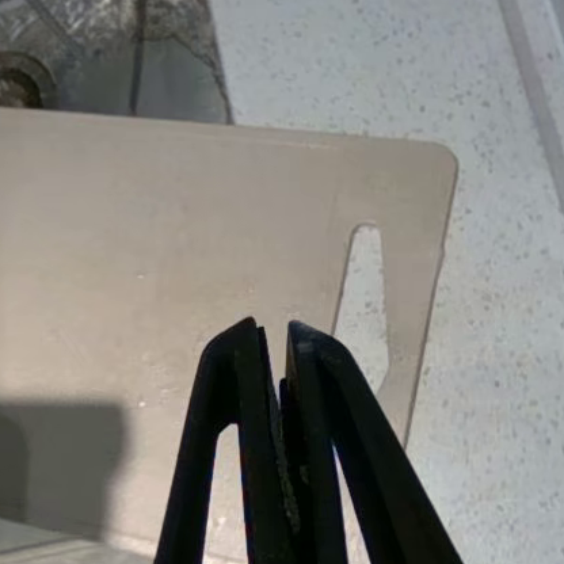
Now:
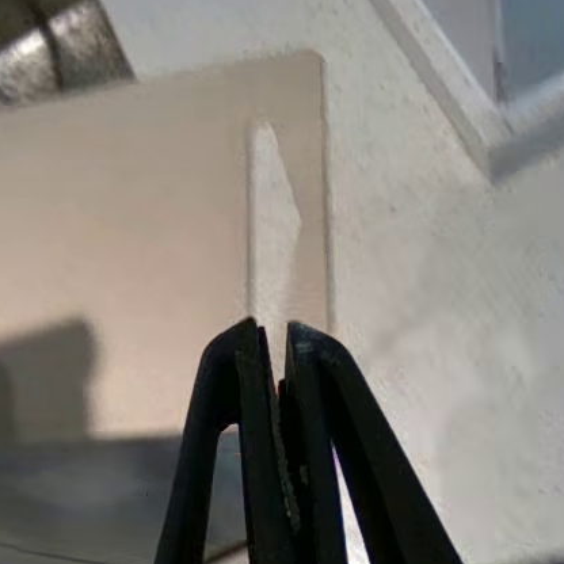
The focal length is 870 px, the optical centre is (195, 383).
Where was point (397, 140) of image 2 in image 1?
[522, 294]
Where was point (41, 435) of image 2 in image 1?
[50, 520]
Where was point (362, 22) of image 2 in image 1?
[517, 127]
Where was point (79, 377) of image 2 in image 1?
[104, 473]
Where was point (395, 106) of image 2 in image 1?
[529, 250]
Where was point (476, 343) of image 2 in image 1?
out of view
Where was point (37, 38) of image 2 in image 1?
out of view
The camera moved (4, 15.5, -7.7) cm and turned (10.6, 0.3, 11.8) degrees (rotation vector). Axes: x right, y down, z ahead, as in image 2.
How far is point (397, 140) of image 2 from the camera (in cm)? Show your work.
In image 1: (522, 294)
Lens distortion: small
Without the rotation = (522, 294) rotated by (-10.6, -0.3, -11.8) degrees = (506, 390)
Shift in y = 390 - 140 = 250 px
Pixels from centre = 390 - 383 = 7 px
Depth = (focal length * move down - pixels from centre * move ahead) / shift = (870 * 15.5 - 7 * (-7.7)) / 250 = (13485 - (-53.9)) / 250 = 13538.9 / 250 = 54.2 cm
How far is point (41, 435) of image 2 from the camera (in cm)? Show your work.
In image 1: (50, 520)
Lens distortion: small
Without the rotation = (50, 520) rotated by (-10.6, -0.3, -11.8) degrees = (88, 720)
Shift in y = 720 - 435 = 285 px
Pixels from centre = 720 - 383 = 337 px
Depth = (focal length * move down - pixels from centre * move ahead) / shift = (870 * 15.5 - 337 * (-7.7)) / 285 = (13485 - (-2594.9)) / 285 = 16079.9 / 285 = 56.4 cm
